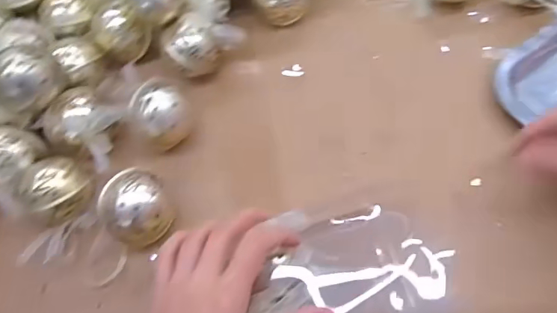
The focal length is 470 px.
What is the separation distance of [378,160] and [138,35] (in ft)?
0.86

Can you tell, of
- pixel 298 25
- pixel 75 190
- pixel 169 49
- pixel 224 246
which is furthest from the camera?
pixel 298 25

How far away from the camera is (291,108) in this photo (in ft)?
1.48

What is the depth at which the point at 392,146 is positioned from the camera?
0.43m

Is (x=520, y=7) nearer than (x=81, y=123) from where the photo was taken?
No

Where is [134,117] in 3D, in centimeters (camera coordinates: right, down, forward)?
(-12.2, -3.3, 40.5)

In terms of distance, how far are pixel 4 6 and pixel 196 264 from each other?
36.3cm

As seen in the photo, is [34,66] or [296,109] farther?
[296,109]

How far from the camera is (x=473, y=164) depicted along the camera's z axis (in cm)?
40.8

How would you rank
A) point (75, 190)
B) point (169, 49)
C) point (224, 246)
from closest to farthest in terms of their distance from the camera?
point (224, 246)
point (75, 190)
point (169, 49)

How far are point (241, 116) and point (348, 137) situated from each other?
0.335 ft

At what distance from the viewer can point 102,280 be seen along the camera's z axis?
1.289ft

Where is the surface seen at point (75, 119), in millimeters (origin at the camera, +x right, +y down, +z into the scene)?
(-172, -31, 404)

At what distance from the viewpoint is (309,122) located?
443mm

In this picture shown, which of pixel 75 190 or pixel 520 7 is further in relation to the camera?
pixel 520 7

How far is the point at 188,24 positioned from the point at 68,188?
0.582 feet

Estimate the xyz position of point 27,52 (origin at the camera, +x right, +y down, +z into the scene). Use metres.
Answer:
(-0.210, -0.087, 0.396)

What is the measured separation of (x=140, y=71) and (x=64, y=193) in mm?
136

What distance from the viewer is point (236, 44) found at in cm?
45.7

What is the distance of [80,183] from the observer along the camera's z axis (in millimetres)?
395

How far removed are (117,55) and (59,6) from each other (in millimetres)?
76

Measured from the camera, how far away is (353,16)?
0.49m

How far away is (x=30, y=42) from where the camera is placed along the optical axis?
449mm
